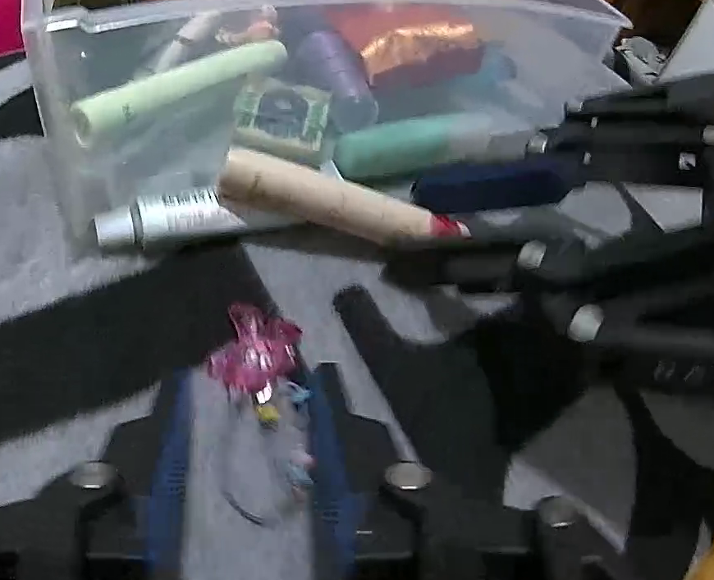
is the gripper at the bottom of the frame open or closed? It's open, with a gap between the two blue-lined jaws.
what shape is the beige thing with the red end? a long cylinder
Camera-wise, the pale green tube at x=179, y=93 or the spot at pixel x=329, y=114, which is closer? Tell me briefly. Should be the pale green tube at x=179, y=93.
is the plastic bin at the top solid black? No, the bin is clear, translucent plastic.
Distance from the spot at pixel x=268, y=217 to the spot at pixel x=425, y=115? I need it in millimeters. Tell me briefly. Approximately 77 mm.
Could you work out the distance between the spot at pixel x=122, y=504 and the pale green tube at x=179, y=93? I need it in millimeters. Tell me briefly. That's roughly 103 mm.
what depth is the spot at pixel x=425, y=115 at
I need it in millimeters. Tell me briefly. I'd estimate 187 mm.
